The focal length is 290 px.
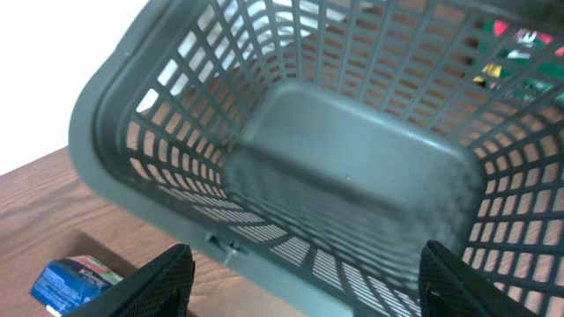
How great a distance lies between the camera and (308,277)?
0.597ft

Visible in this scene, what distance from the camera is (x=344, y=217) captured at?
41.8cm

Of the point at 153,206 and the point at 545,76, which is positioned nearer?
the point at 153,206

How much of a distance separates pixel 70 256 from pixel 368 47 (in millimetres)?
561

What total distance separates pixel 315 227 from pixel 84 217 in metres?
0.398

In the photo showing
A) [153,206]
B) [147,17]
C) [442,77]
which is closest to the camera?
[153,206]

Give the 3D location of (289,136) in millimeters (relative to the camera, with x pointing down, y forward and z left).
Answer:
(-37, 461, -9)

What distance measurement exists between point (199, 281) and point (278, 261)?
1.020 feet

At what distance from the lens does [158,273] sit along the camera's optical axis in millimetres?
76

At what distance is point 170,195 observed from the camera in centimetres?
21.4

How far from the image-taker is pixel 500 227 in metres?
0.333

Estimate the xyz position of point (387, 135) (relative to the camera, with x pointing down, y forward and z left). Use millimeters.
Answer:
(-37, 447, -162)

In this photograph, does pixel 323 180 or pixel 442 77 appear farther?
pixel 323 180

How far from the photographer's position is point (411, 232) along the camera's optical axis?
0.404 meters

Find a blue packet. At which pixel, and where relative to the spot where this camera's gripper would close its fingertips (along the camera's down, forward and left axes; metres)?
[76, 282], offset (0.134, 0.291, 0.282)

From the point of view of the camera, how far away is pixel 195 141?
0.354m

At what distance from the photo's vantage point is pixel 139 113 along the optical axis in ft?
0.857

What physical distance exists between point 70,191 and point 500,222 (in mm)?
662
